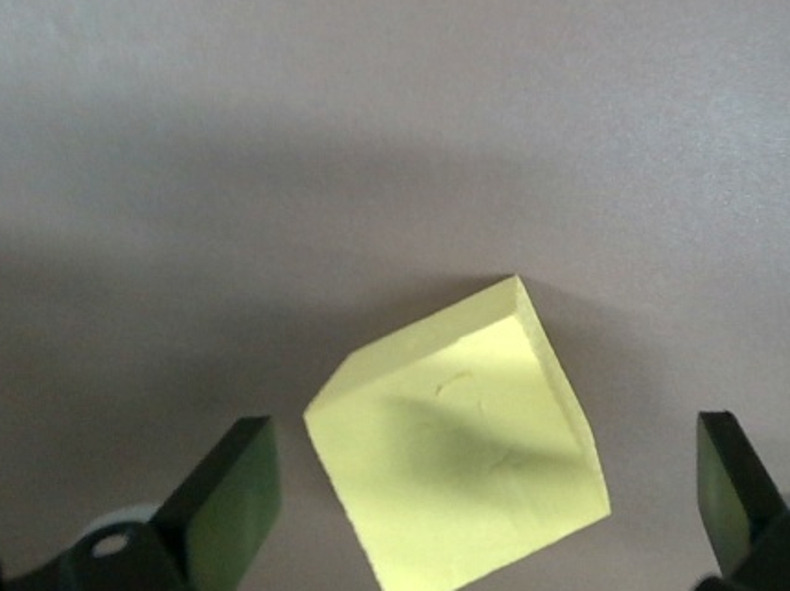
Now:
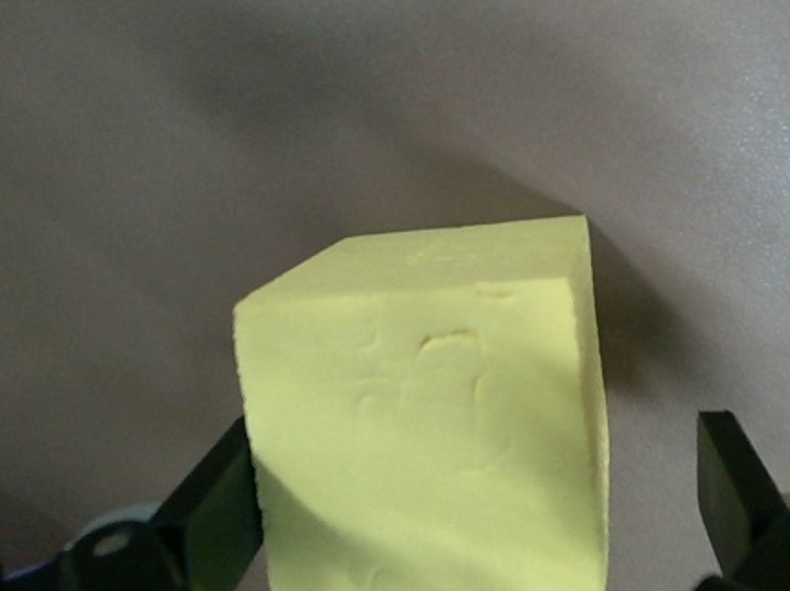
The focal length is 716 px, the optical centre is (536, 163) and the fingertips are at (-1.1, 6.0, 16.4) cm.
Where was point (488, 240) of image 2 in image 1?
[455, 314]
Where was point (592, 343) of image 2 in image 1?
[549, 355]
